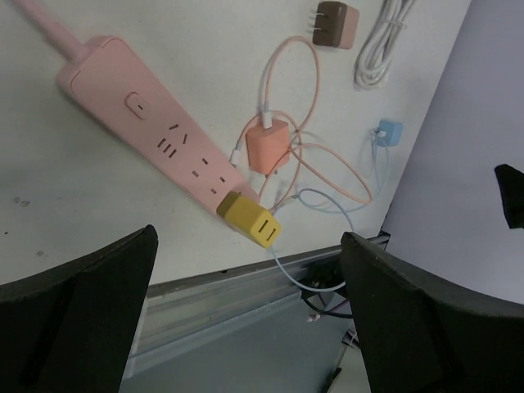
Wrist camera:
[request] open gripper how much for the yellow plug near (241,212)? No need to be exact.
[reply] From the image, the width of the yellow plug near (241,212) is estimated at 3 cm.
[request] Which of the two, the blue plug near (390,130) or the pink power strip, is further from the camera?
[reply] Checking the blue plug near (390,130) against the pink power strip, the farther from the camera turns out to be the blue plug.
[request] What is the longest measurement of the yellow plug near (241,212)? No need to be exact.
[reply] Judging from the image, the yellow plug near (241,212) is about 6 cm long.
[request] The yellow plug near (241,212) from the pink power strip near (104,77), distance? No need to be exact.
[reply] A string stretched from the yellow plug near (241,212) to the pink power strip near (104,77) would measure 14 cm.
